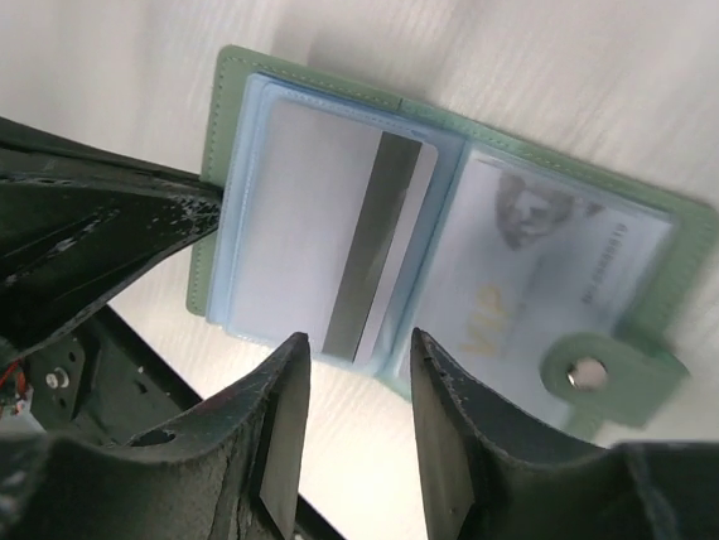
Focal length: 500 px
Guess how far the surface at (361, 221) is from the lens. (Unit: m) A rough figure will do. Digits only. 0.17
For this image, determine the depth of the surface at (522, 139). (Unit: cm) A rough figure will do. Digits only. 15
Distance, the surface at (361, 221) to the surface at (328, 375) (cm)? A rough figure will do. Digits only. 8
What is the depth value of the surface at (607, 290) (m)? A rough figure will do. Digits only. 0.15
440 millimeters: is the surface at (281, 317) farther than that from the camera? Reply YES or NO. NO
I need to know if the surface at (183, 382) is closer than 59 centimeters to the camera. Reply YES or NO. YES
